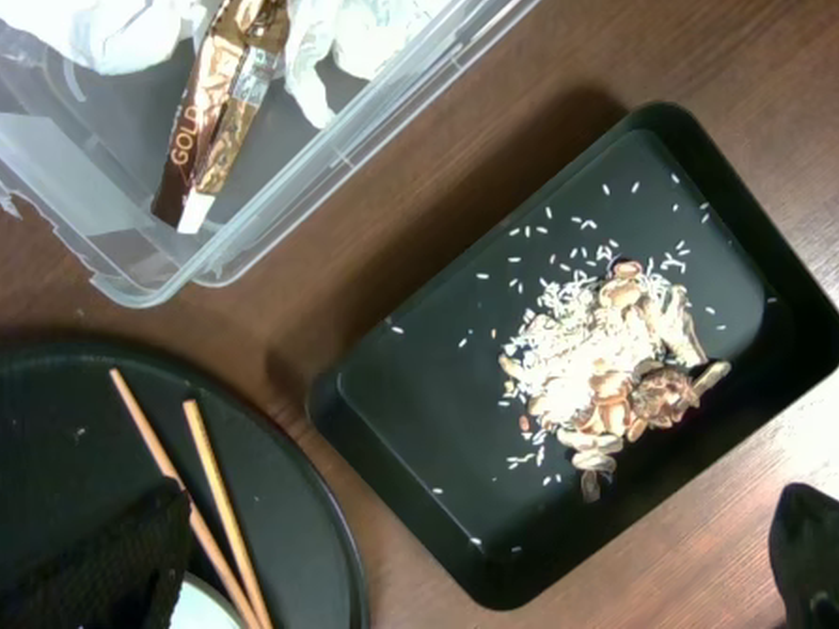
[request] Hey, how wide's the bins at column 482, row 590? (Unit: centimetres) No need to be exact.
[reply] 19
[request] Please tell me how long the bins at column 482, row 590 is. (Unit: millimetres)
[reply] 279
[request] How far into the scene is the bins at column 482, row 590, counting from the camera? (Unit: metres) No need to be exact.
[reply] 0.38
